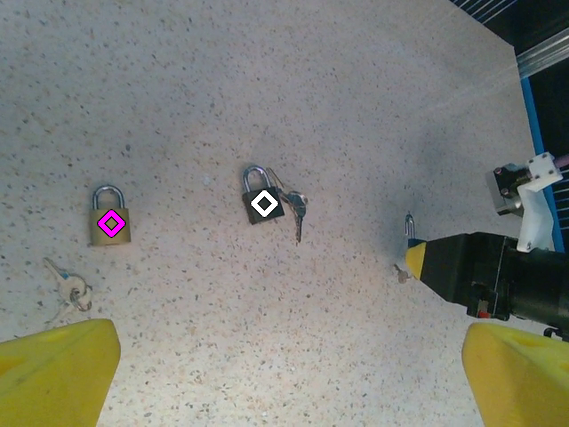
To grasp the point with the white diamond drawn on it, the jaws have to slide left.
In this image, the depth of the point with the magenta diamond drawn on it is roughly 23.4 cm.
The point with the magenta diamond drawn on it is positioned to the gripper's left.
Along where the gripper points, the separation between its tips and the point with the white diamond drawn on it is 20.3 cm.
